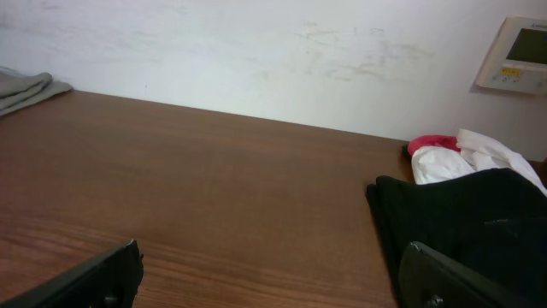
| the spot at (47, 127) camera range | 49.3 centimetres |
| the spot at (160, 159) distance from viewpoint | 44.8 centimetres |
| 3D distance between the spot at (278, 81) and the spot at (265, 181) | 28.0 centimetres |
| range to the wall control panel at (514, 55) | 52.4 centimetres |
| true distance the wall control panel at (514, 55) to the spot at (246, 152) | 54.2 centimetres |
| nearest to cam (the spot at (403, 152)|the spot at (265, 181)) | the spot at (265, 181) |
